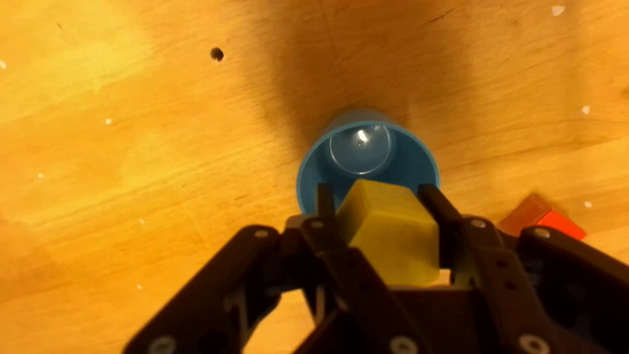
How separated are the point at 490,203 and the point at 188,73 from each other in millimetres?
257

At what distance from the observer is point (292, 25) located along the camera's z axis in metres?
0.254

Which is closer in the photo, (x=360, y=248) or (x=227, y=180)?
(x=360, y=248)

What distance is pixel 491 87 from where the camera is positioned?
0.259 meters

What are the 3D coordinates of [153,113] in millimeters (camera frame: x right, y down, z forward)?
(-127, -51, 285)

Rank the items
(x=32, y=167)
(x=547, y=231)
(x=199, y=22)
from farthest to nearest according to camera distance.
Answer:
(x=32, y=167) → (x=199, y=22) → (x=547, y=231)

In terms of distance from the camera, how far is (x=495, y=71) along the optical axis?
0.838 feet

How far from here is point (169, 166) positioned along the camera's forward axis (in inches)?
11.87

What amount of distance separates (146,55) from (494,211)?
297mm

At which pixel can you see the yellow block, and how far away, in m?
[393, 235], 0.134 m

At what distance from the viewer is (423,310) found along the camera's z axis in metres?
0.089

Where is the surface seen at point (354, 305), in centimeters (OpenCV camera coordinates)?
(0.9, 2.8, 8.1)

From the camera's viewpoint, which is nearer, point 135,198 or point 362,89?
point 362,89

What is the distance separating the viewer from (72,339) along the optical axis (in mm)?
384

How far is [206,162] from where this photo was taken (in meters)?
0.298

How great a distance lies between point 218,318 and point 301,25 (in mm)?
220

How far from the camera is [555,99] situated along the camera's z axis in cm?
25.9

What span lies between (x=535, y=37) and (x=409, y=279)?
0.207 metres
